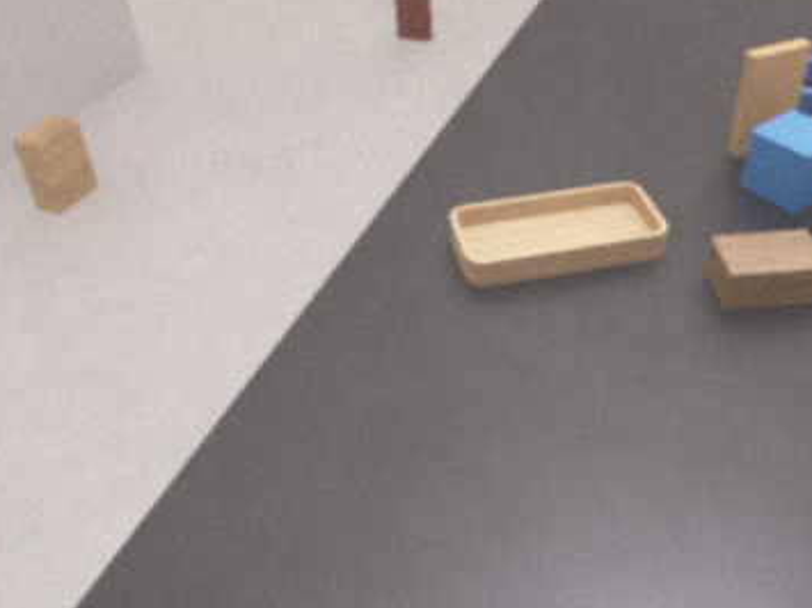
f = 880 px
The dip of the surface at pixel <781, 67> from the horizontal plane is 90 degrees.
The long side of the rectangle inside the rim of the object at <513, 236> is 0.17 metres.
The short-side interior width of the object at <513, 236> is 0.08 metres.
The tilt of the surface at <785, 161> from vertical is 1 degree.
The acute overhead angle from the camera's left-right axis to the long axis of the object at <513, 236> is 10 degrees.
